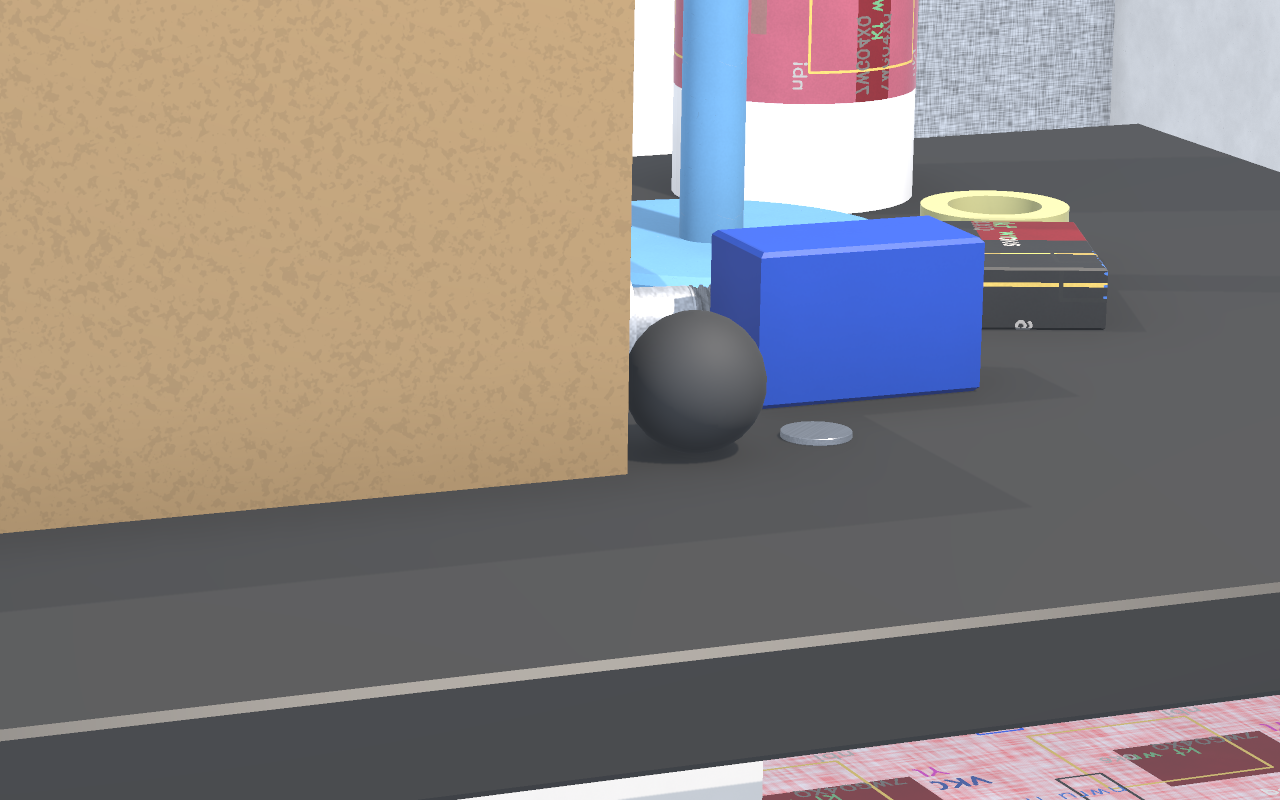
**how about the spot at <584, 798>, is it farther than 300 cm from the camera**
no

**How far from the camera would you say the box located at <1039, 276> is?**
about 131.2 cm

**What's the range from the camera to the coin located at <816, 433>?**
about 117.9 cm

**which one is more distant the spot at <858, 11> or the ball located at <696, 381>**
the spot at <858, 11>

